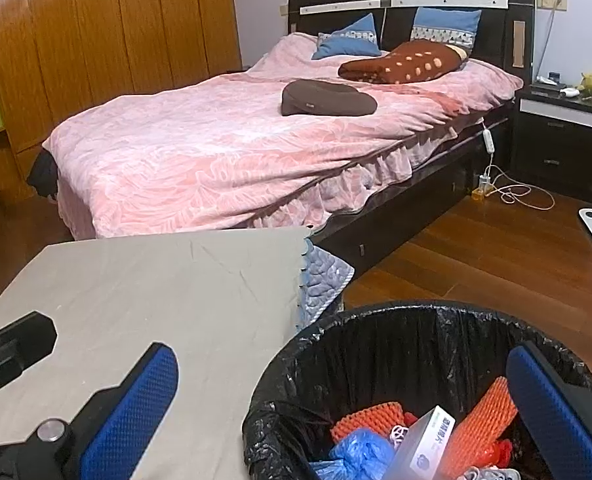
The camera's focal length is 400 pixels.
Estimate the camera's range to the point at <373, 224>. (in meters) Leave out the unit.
1.268
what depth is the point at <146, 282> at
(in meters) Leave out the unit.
0.598
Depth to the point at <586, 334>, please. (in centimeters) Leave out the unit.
91.7
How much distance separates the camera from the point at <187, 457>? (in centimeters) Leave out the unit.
33.2
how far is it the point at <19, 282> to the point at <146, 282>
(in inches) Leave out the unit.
12.6
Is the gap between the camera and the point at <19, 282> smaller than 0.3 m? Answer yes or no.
no
